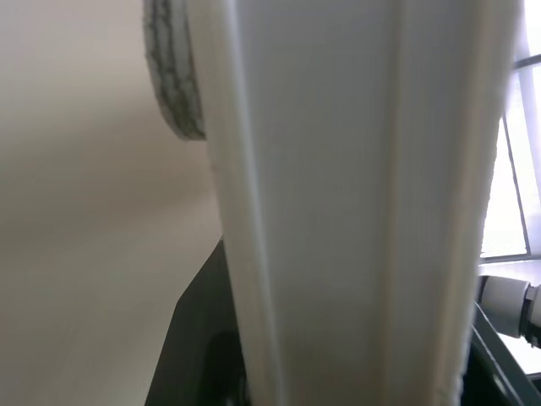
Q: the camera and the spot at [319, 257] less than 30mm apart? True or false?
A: False
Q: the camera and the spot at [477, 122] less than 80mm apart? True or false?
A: True
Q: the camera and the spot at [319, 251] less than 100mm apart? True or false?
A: True
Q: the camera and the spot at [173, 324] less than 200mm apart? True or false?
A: True
